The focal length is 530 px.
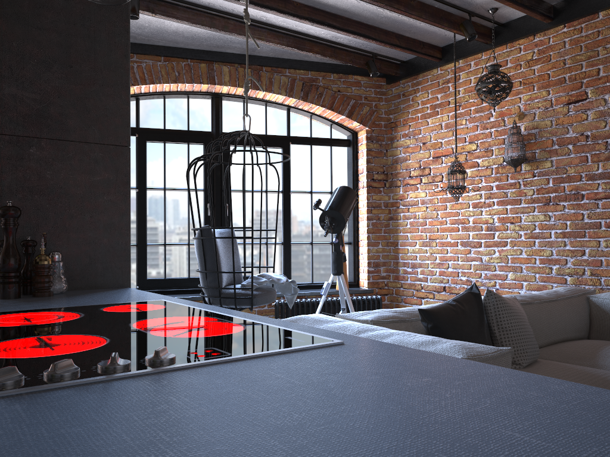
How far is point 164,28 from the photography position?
427 cm

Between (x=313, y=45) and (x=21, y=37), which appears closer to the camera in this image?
(x=21, y=37)

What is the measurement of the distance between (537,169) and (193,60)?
3.06 meters

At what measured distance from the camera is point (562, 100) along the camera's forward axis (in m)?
3.87

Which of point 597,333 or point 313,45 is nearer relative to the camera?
point 597,333

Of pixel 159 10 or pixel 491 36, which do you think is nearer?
pixel 159 10

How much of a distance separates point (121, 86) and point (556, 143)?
3245 mm

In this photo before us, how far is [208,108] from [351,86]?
38863mm

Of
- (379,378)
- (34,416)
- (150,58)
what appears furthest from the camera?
(150,58)

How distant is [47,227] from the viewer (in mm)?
1719

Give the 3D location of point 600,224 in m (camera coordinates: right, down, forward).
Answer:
(2.05, -0.05, 3.66)

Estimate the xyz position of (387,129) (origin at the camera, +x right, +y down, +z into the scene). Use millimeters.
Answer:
(915, -1138, 5860)

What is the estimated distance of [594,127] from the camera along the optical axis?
369 cm

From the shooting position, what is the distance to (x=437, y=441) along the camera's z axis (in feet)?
1.36

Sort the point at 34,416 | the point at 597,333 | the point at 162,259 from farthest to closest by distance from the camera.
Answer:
1. the point at 162,259
2. the point at 597,333
3. the point at 34,416

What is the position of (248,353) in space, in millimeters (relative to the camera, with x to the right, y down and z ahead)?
(-78, 169, 736)

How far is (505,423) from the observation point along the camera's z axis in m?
0.46

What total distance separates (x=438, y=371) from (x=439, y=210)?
4.31 m

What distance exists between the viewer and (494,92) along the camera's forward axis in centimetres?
394

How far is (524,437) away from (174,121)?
43.5 m

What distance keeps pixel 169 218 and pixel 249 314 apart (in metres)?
41.6

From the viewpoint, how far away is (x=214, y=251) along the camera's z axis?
327 centimetres

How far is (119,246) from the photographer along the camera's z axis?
1.85 metres
